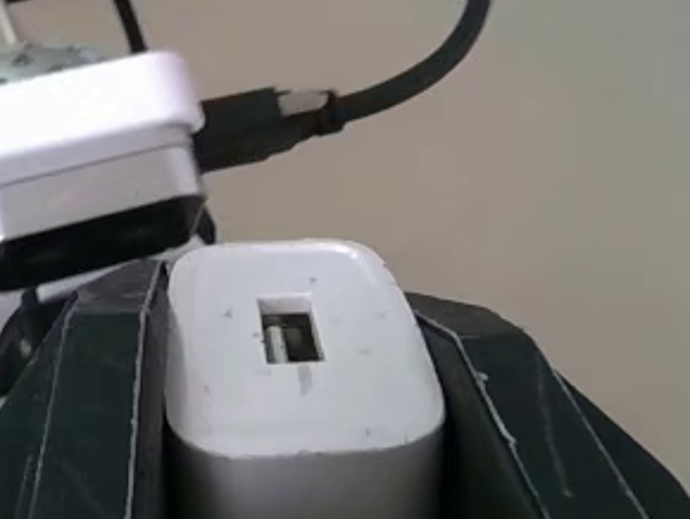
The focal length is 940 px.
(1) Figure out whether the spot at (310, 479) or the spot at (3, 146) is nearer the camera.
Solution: spot at (310, 479)
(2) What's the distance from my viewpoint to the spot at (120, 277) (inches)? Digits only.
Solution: 3.5
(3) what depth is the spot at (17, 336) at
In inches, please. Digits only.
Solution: 7.6
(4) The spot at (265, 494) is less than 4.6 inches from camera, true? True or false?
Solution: True
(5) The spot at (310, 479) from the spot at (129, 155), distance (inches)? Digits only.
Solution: 3.7
